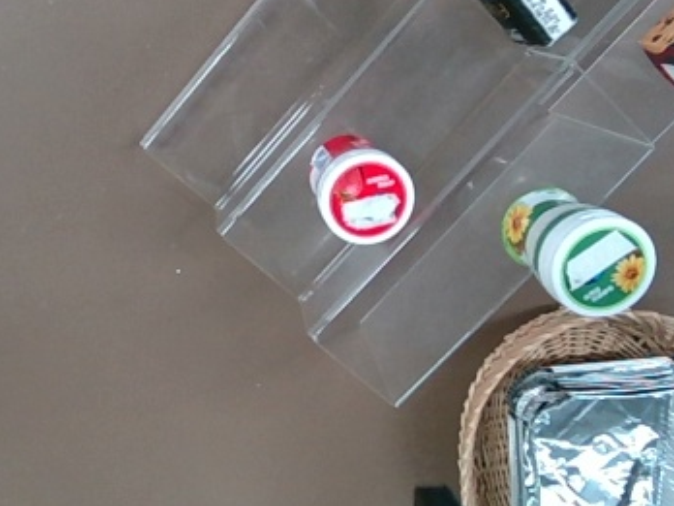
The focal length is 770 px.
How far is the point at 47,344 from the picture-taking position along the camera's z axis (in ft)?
2.043

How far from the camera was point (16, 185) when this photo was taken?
1.898 ft

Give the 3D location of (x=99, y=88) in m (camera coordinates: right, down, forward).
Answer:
(-0.180, -0.125, 0.565)

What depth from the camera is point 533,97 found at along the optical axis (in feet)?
1.967

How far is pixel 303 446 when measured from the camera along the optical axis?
0.686 m

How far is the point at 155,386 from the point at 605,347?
0.378 meters

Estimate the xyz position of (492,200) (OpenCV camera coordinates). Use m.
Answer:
(0.115, -0.039, 0.590)

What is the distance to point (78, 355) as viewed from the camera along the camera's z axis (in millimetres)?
630

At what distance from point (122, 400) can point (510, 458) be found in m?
0.323

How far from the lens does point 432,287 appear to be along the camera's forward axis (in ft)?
1.948

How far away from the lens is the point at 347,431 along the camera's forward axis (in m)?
0.687

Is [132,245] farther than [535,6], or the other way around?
[132,245]

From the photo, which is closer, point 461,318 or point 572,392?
point 461,318

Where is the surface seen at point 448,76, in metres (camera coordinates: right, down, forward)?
(0.085, -0.137, 0.605)

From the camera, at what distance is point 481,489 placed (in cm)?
69.0

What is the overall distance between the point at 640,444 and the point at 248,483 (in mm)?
323

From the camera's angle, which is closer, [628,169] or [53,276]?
[628,169]

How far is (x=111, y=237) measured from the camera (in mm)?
601

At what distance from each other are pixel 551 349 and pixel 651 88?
22.3cm

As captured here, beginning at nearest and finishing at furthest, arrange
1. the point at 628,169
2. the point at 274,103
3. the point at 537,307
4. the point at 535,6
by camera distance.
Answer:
the point at 535,6
the point at 628,169
the point at 274,103
the point at 537,307

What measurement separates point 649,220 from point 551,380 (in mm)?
155

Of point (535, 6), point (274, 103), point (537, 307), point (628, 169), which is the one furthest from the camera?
point (537, 307)

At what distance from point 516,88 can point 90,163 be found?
0.337 meters
